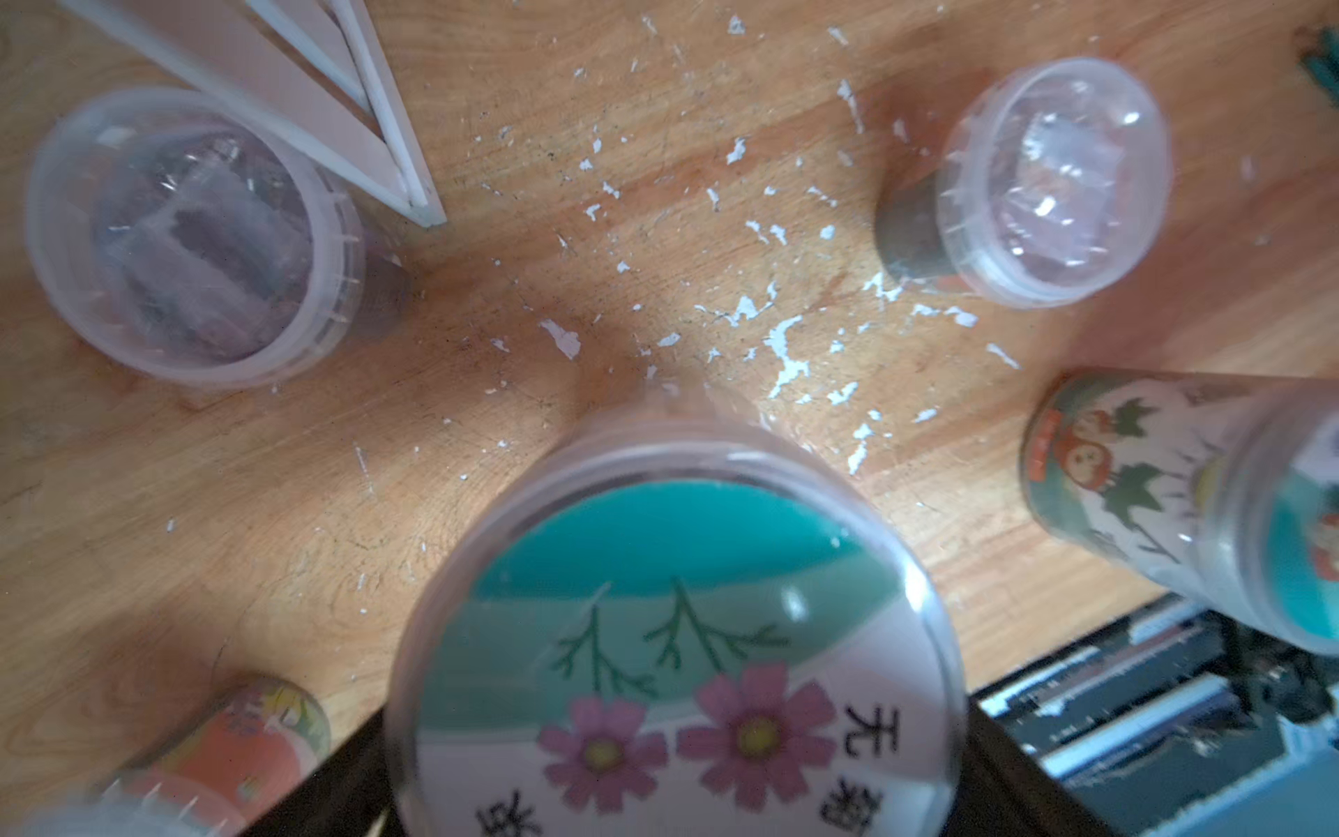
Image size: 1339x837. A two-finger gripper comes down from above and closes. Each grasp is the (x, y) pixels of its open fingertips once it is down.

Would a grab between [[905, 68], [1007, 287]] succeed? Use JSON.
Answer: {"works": false, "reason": "finger_hits_object"}

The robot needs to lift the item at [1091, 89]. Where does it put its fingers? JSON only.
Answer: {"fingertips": [[965, 75], [1017, 334]]}

